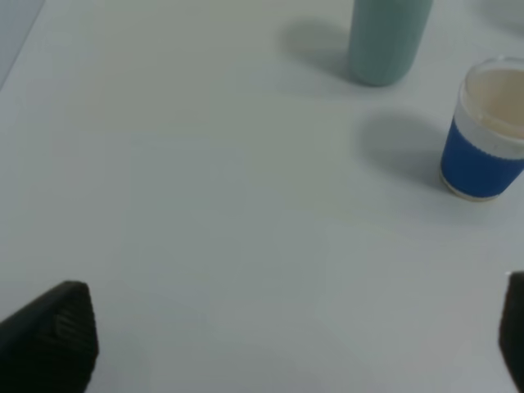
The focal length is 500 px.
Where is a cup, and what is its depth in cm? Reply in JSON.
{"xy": [485, 131], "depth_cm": 32.6}
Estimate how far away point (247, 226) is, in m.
0.36
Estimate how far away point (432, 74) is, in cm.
47.2
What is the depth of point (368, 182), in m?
0.39
